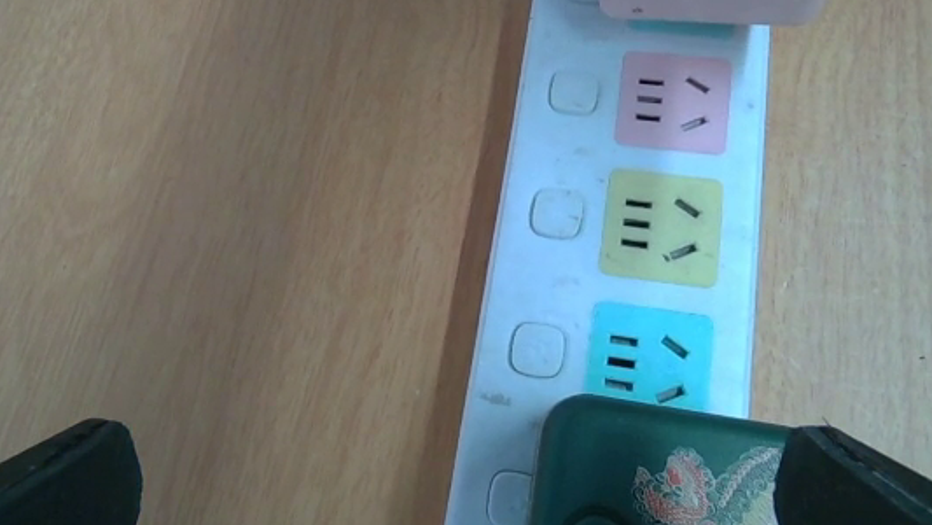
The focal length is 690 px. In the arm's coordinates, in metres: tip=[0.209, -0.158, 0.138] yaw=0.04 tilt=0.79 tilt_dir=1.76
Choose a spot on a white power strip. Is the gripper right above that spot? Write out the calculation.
White power strip: pixel (623, 266)
Going straight down, the gripper lands at: (510, 456)
Error right in the picture ≈ 0.033 m
Error up in the picture ≈ 0.054 m
Picture right, in the arm's axes = (cos(yaw), sin(yaw)) = (cos(0.04), sin(0.04)) = (0.999, 0.040)
Picture up, in the arm's axes = (-sin(yaw), cos(yaw)) = (-0.040, 0.999)
Move = error right × picture right + error up × picture up = 0.033 × (0.999, 0.040) + 0.054 × (-0.040, 0.999) = (0.031, 0.055) m
Target = tip + move = (0.209, -0.158) + (0.031, 0.055) = (0.240, -0.103) m
Distance to move = √(0.031² + 0.055²) = 0.063 m
Lined up (within 0.02 m)? 0.063 ≥ 0.02, so no
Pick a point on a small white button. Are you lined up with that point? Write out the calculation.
Small white button: pixel (556, 207)
Going straight down, the gripper lands at: (510, 456)
Error right in the picture ≈ 0.015 m
Error up in the picture ≈ 0.072 m
Picture right, in the arm's axes = (cos(yaw), sin(yaw)) = (cos(0.04), sin(0.04)) = (0.999, 0.040)
Picture up, in the arm's axes = (-sin(yaw), cos(yaw)) = (-0.040, 0.999)
Move = error right × picture right + error up × picture up = 0.015 × (0.999, 0.040) + 0.072 × (-0.040, 0.999) = (0.012, 0.073) m
Target = tip + move = (0.209, -0.158) + (0.012, 0.073) = (0.221, -0.085) m
Distance to move = √(0.012² + 0.073²) = 0.074 m
Lined up (within 0.02 m)? 0.074 ≥ 0.02, so no
